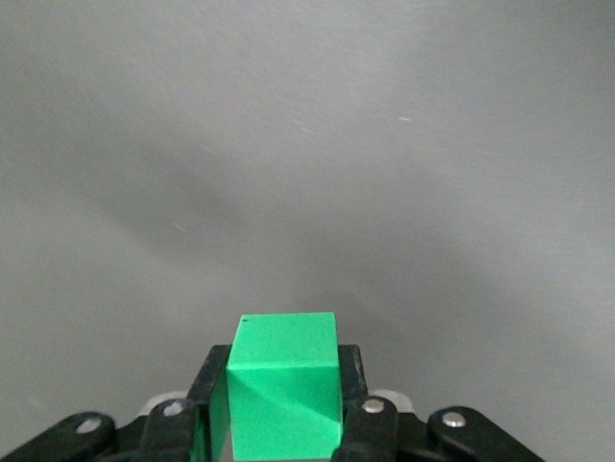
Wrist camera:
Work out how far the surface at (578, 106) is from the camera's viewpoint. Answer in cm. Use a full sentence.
From where the picture was taken, the surface at (578, 106) is about 21.7 cm away.
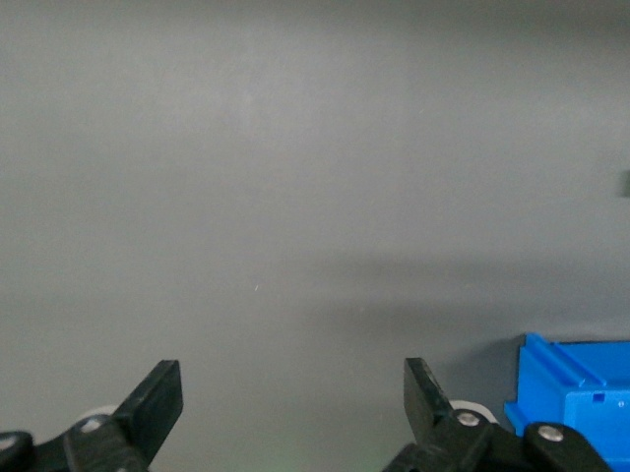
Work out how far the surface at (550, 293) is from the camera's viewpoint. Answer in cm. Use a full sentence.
From where the picture was taken, the surface at (550, 293) is about 55.2 cm away.
